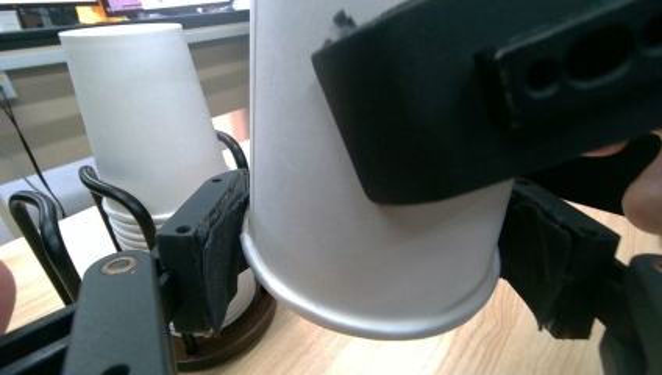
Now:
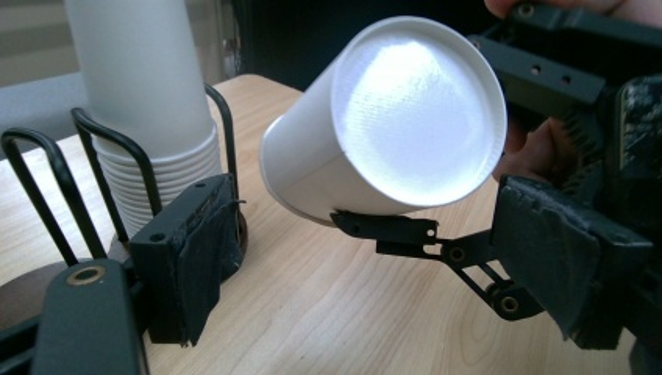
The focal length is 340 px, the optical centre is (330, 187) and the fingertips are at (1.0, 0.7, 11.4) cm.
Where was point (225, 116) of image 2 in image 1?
[240, 162]
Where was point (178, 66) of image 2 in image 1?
[181, 113]
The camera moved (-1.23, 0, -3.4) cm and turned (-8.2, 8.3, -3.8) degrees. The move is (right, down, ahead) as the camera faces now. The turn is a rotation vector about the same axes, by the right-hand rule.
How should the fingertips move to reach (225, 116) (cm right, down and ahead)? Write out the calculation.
In image 1: (240, 162)
Lens distortion: small
Without the rotation = (240, 162) rotated by (8.2, -8.3, 3.8) degrees = (186, 101)
Shift in x = 186 - 225 = -39 px
Pixels from centre = 186 - 330 = -144 px
Depth = (focal length * move right - pixels from centre * move ahead) / shift = (340 * (-1.23) - (-144) * (-3.4)) / (-39) = (-418.2 - 489.6) / (-39) = -907.8 / (-39) = 23.3 cm
Right of the camera = (x - centre x) * depth / focal length = (225 - 330) * 23.3 / 340 = -7.2 cm
Down from the camera = (y - centre y) * depth / focal length = (116 - 187) * 23.3 / 340 = -4.9 cm
From the fingertips = (right, down, depth) - fingertips = (-7.2, -4.9, 23.3) - (1.0, 0.7, 11.4) = (-8.2, -5.6, 11.9) cm
Would closing now pinch that exact spot? no
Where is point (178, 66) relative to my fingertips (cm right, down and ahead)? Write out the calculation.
In image 1: (181, 113)
Lens distortion: small
Without the rotation = (181, 113) rotated by (8.2, -8.3, 3.8) degrees = (117, 39)
Shift in x = 117 - 178 = -61 px
Pixels from centre = 117 - 330 = -213 px
Depth = (focal length * move right - pixels from centre * move ahead) / shift = (340 * (-1.23) - (-213) * (-3.4)) / (-61) = (-418.2 - 724.2) / (-61) = -1142.4 / (-61) = 18.7 cm
Right of the camera = (x - centre x) * depth / focal length = (178 - 330) * 18.7 / 340 = -8.4 cm
Down from the camera = (y - centre y) * depth / focal length = (66 - 187) * 18.7 / 340 = -6.7 cm
From the fingertips = (right, down, depth) - fingertips = (-8.4, -6.7, 18.7) - (1.0, 0.7, 11.4) = (-9.4, -7.4, 7.3) cm
Would closing now pinch that exact spot? no
